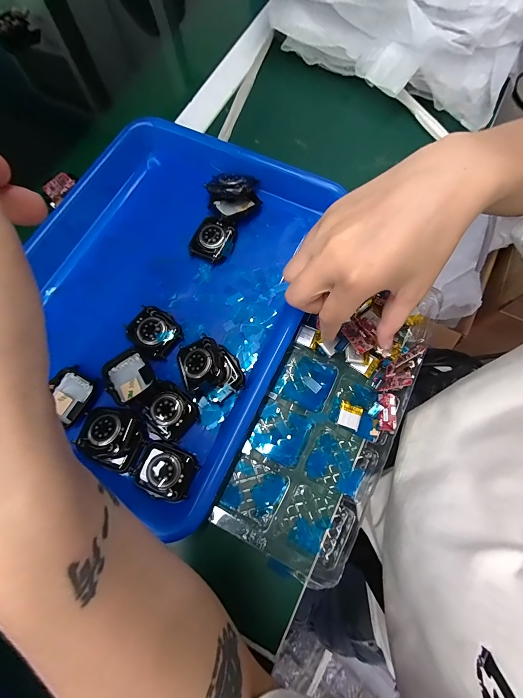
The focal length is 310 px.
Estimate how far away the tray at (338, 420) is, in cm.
26.2
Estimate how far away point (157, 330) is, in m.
0.266
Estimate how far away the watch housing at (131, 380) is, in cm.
25.9
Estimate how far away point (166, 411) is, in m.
0.247
